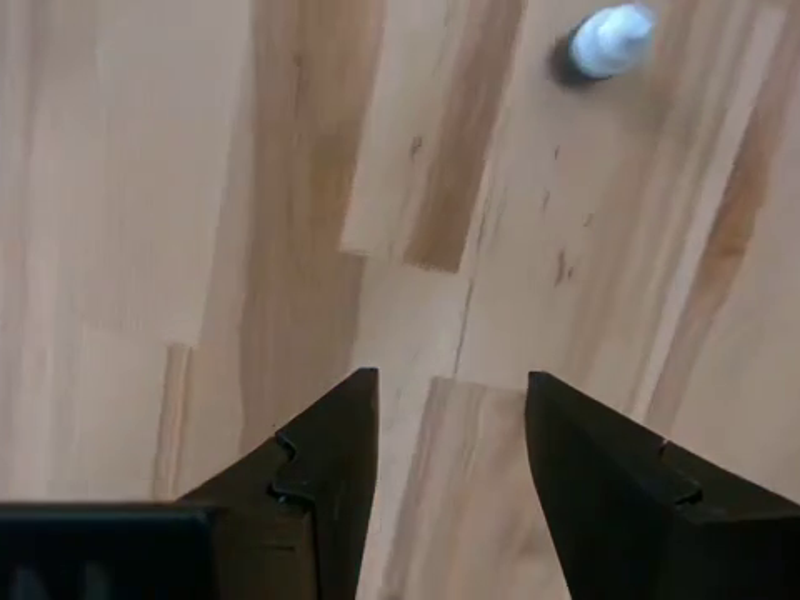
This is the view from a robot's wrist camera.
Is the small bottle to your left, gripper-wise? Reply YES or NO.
NO
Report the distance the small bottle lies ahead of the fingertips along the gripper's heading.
That'd be 6.8 centimeters.
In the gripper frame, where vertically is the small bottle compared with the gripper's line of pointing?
Roughly 7.1 centimeters up.
